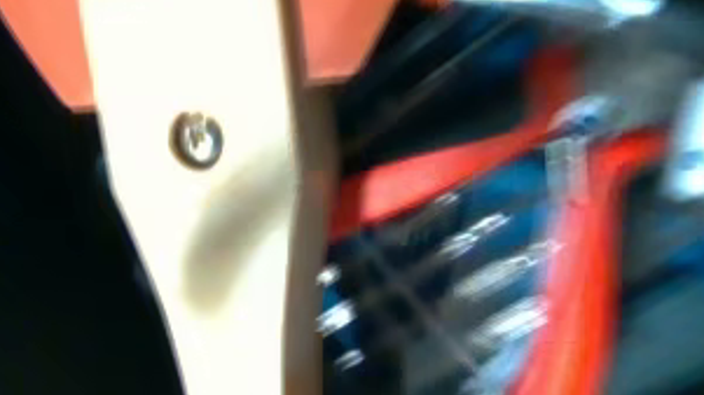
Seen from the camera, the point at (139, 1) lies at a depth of 112 mm.
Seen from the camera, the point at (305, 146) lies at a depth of 112 mm.
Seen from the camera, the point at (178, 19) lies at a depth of 111 mm.
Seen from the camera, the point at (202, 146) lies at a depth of 114 mm.
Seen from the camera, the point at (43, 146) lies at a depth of 167 mm.
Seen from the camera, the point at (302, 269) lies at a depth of 118 mm.
